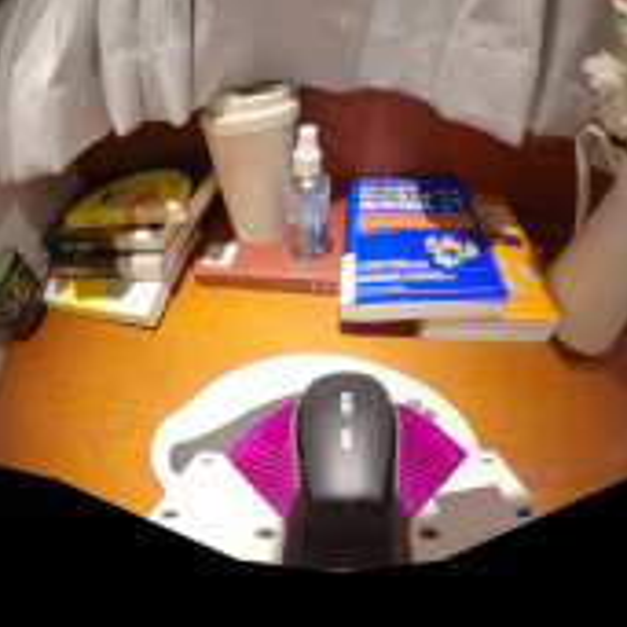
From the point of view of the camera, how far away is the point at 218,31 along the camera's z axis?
0.154m

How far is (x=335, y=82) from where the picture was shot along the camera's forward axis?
0.818ft

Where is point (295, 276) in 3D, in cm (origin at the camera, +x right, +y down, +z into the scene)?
(-1.8, -3.6, 31.4)

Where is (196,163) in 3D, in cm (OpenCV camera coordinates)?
(-14.6, -17.6, 33.8)

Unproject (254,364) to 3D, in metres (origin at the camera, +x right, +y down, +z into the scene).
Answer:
(-0.053, 0.046, 0.282)

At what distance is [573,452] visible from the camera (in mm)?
199

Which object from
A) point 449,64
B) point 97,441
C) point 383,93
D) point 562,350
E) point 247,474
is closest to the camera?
point 247,474

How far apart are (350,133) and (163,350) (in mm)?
323

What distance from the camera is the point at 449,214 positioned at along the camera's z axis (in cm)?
31.6

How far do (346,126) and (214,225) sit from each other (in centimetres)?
20.1

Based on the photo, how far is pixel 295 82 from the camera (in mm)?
246

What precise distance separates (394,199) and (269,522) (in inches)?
13.65

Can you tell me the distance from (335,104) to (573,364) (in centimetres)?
40.2

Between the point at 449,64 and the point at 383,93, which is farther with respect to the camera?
the point at 383,93

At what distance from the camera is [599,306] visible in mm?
218

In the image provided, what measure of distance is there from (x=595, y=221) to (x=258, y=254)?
35.6 centimetres

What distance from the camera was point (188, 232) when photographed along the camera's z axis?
343 millimetres

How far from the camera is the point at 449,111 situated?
198 mm

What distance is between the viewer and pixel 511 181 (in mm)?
353

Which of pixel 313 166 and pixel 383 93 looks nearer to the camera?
pixel 313 166

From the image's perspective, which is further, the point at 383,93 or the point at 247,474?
the point at 383,93

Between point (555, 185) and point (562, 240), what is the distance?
8.9 centimetres

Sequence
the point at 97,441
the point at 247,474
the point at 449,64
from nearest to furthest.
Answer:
the point at 247,474, the point at 449,64, the point at 97,441
